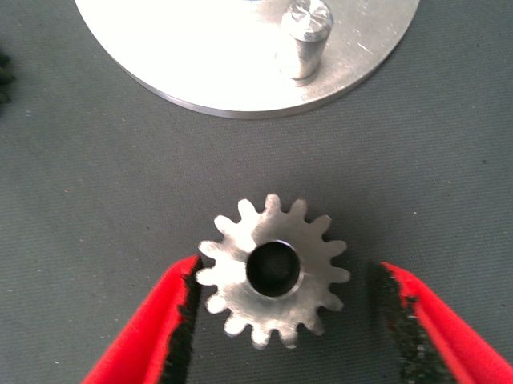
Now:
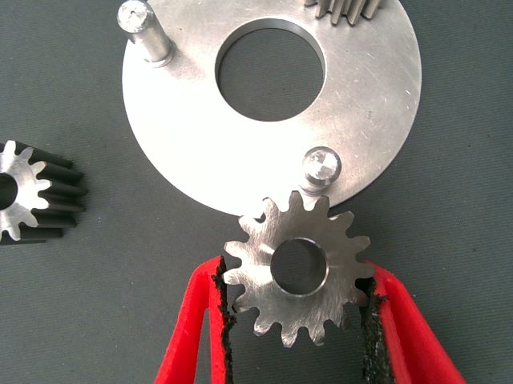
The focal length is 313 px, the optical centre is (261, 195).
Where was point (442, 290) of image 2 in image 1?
[449, 208]
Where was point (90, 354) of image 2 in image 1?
[2, 281]
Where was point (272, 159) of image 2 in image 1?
[248, 43]
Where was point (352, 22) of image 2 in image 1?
out of view
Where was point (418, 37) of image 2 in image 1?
out of view
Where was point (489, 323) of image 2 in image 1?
[502, 247]
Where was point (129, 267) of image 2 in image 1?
[63, 172]
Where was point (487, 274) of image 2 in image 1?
[500, 191]
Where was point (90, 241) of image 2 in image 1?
[14, 139]
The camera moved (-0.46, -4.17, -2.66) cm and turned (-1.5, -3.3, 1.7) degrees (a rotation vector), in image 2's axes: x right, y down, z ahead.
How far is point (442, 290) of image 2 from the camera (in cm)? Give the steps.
In image 1: (449, 208)
Lens distortion: small
Corrected for the turn = (449, 208) rotated by (1.5, 3.3, -1.7) degrees = (475, 194)
Shift in y = 194 - 290 = -96 px
Pixels from centre = 194 - 195 = -1 px
Depth = (focal length * move down - pixels from centre * move ahead) / shift = (313 * (-4.17) - (-1) * (-2.66)) / (-96) = (-1305.21 - 2.66) / (-96) = -1307.87 / (-96) = 13.6 cm
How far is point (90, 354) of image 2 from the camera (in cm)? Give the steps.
In image 1: (2, 281)
Lens distortion: small
Corrected for the turn = (2, 281) rotated by (1.5, 3.3, -1.7) degrees = (35, 276)
Shift in y = 276 - 354 = -78 px
Pixels from centre = 276 - 195 = 81 px
Depth = (focal length * move down - pixels from centre * move ahead) / shift = (313 * (-4.17) - 81 * (-2.66)) / (-78) = (-1305.21 - (-215.46)) / (-78) = -1089.75 / (-78) = 14.0 cm
